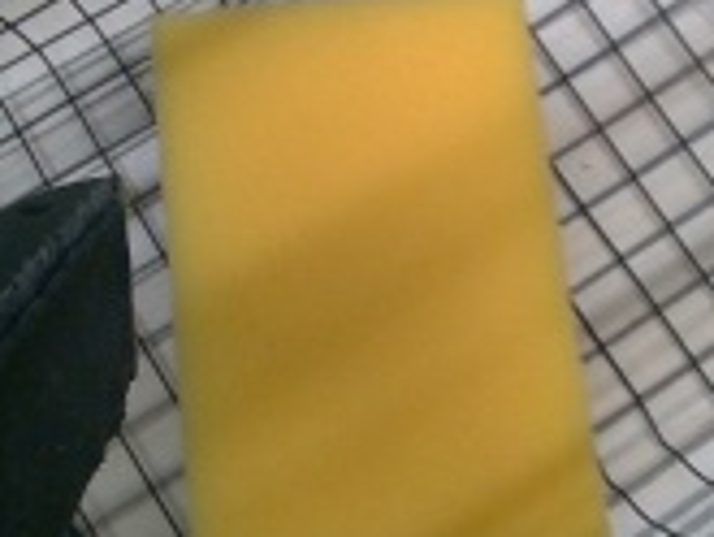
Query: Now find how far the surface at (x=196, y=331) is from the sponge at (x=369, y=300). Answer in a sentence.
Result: It's about 3.0 centimeters.
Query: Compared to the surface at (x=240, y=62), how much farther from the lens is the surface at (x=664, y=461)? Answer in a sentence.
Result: I'd say 2.7 centimeters.
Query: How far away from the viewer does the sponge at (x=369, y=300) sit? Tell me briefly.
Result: Close to 16.2 centimeters.
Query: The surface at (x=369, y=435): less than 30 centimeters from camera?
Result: Yes.
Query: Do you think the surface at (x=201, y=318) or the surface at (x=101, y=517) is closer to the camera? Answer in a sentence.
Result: The surface at (x=201, y=318) is nearer the lens.
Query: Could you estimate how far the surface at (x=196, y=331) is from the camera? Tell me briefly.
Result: Maybe 16.3 centimeters.
